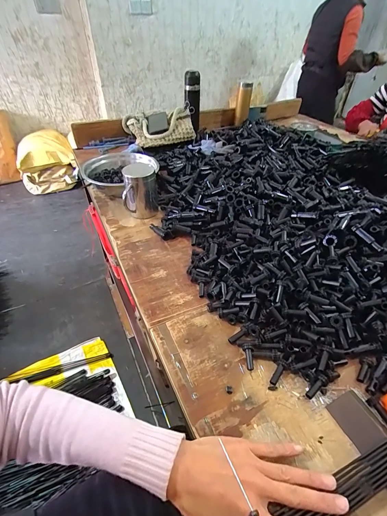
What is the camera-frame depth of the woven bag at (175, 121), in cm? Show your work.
Edge pixels: (123, 130), (190, 119)
True size parallel to the image plane ≈ 26.6 cm
Size in pixels = √((190 - 123)² + (130 - 119)²) = 68 px
Focal length ≈ 270 px
Depth = focal length · true size / size in pixels = 270 · 26.6 / 68 = 105.6 cm
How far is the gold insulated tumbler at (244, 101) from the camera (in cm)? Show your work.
Edge pixels: (246, 82), (239, 126)
True size parallel to the image plane ≈ 20.5 cm
Size in pixels = √((246 - 239)² + (126 - 82)²) = 45 px
Depth = focal length · true size / size in pixels = 270 · 20.5 / 45 = 123.0 cm
